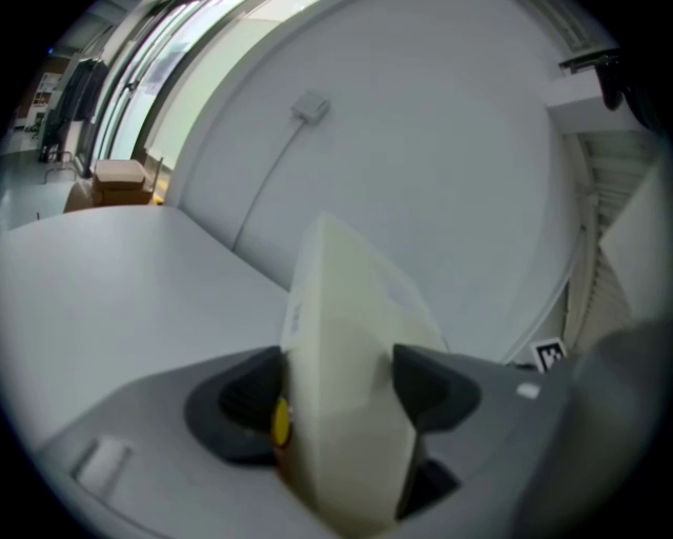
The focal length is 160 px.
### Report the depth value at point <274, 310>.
about 37.8 cm

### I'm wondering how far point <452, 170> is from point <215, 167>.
about 79.0 cm

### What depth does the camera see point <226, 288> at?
about 32.9 cm

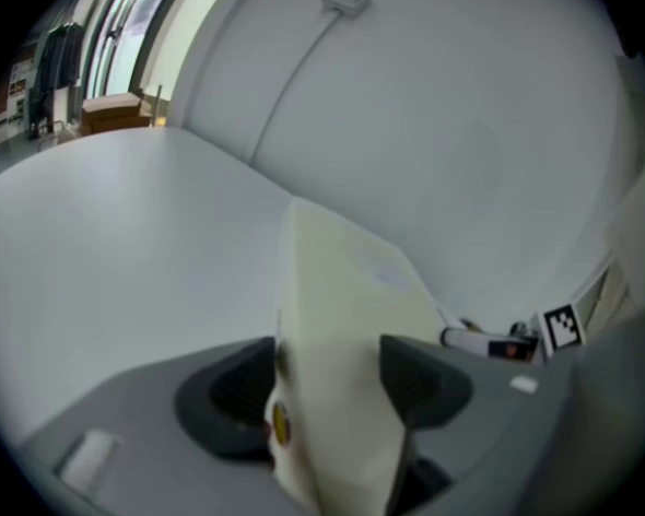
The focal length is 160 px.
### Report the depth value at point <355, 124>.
about 31.3 cm

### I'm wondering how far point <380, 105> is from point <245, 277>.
about 43.9 cm

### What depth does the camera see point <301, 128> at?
about 33.8 cm

